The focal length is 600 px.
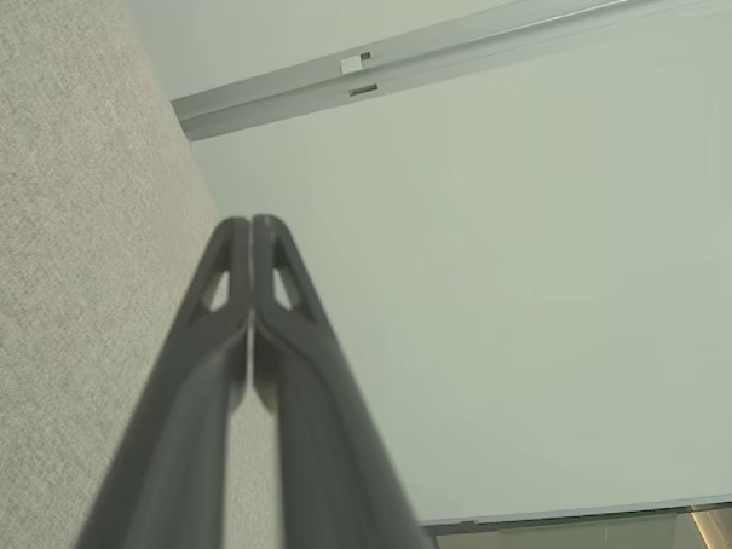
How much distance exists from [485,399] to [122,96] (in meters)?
0.867

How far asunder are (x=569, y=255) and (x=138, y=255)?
0.689 meters

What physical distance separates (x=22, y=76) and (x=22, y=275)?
3.34 inches

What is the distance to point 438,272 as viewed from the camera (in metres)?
0.887

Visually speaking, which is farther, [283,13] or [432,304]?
[432,304]

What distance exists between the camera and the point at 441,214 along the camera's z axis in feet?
2.712

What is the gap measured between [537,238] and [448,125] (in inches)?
8.19

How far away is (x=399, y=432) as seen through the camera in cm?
109.8

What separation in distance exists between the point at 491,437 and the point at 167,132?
2.919ft

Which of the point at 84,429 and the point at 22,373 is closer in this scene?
the point at 22,373

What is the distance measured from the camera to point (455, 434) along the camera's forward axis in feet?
3.618

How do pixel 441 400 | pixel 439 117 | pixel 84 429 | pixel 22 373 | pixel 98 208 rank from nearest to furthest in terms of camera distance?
pixel 22 373, pixel 84 429, pixel 98 208, pixel 439 117, pixel 441 400

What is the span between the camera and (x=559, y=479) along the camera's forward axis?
1.164 metres

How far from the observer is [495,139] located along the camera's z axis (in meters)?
0.757

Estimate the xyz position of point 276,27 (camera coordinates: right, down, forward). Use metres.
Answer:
(-0.099, -0.285, 0.645)

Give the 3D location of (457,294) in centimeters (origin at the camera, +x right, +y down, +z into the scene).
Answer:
(12.8, 2.5, 91.2)

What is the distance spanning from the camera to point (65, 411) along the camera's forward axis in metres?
0.214

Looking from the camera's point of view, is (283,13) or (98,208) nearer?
(98,208)

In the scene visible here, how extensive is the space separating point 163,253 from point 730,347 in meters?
0.885

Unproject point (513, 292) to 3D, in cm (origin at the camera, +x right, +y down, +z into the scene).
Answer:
(20.3, 2.1, 90.8)

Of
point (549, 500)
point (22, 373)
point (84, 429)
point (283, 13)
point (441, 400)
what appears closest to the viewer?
point (22, 373)

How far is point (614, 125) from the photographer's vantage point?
74.0cm

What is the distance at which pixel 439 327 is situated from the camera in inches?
37.49
